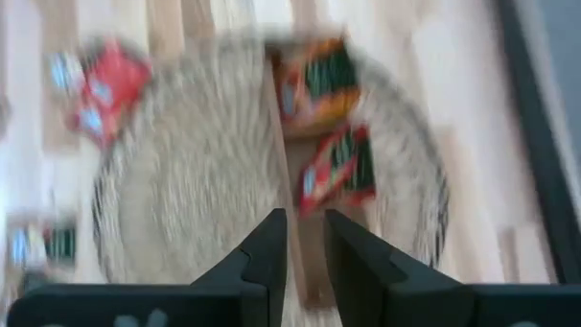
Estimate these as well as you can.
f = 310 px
The left/right gap between the gripper fingers and the red strawberry sachet near x=336, y=176 measures 0.042 m right.
In the pointing direction, the distance still to close between the jaws and the red strawberry sachet near x=336, y=176 is 0.150 m.
